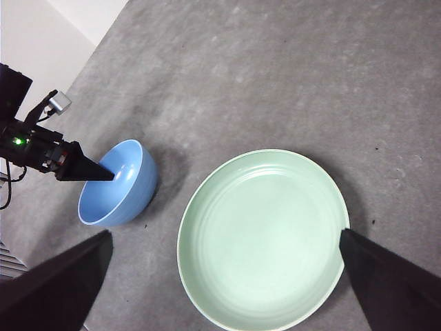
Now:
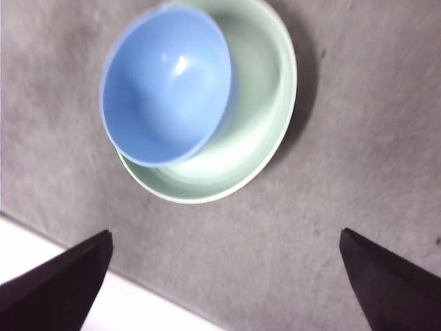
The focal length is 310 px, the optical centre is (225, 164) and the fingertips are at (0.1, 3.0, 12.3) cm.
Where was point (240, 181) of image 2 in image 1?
[301, 316]
